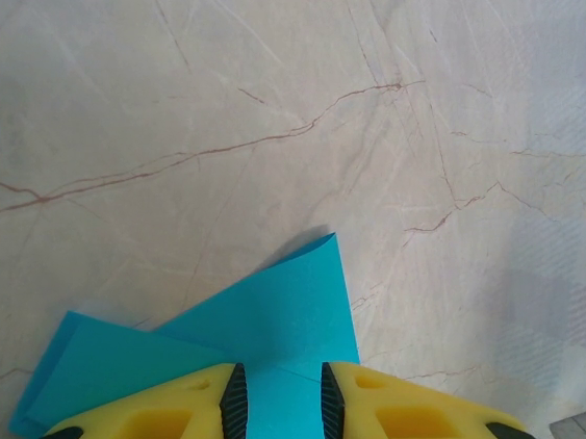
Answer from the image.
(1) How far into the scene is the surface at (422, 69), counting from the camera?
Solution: 12.6 centimeters
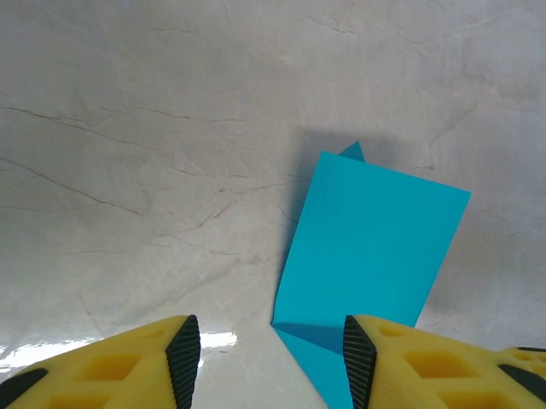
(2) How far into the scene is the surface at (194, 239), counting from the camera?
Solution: 15.1 centimeters
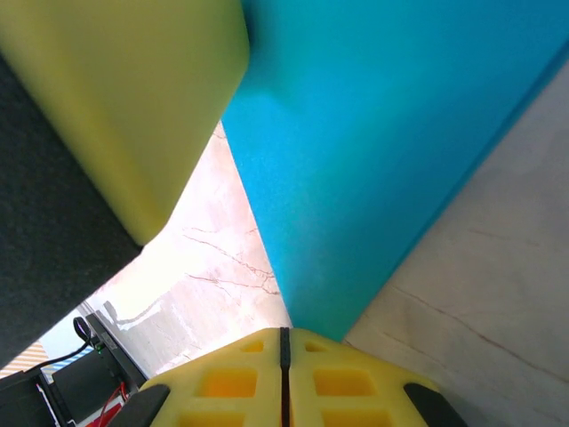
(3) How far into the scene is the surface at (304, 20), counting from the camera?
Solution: 5.3 centimeters
